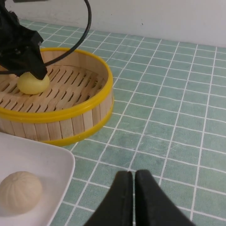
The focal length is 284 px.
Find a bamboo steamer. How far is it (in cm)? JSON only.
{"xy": [46, 115], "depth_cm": 42.2}
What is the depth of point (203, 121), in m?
0.515
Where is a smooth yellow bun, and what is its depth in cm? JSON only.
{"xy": [32, 84], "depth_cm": 51.2}
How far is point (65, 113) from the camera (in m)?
0.428
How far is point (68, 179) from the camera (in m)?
0.379
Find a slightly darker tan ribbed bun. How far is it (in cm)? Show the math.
Position in the image: (19, 191)
Endpoints: (6, 177), (34, 207)
Size in the image = √((34 - 6)² + (207 - 177)²) = 41 px
Real size ≈ 5.2 cm
Depth = focal length × real size / size in the image = 284 × 5.2 / 41 = 36.0 cm
